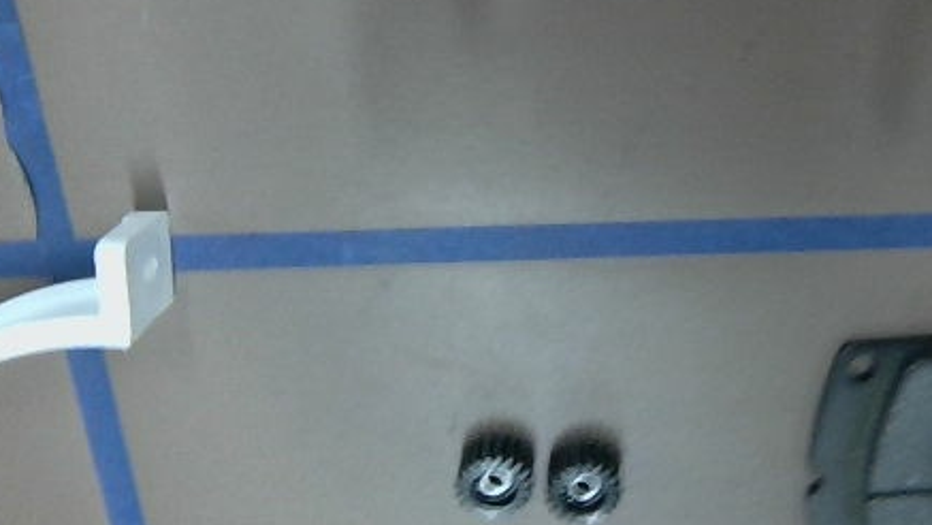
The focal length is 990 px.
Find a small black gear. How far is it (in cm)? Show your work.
Location: (493, 474)
Edge pixels: (457, 475), (532, 475)
Size in the image = 532 - 457 = 75 px
Actual size: about 2.1 cm
Distance = focal length * actual size / size in the image = 990 * 2.1 / 75 = 27.7 cm
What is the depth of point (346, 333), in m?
0.26
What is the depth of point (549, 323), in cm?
26.2
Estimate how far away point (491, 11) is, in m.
0.23
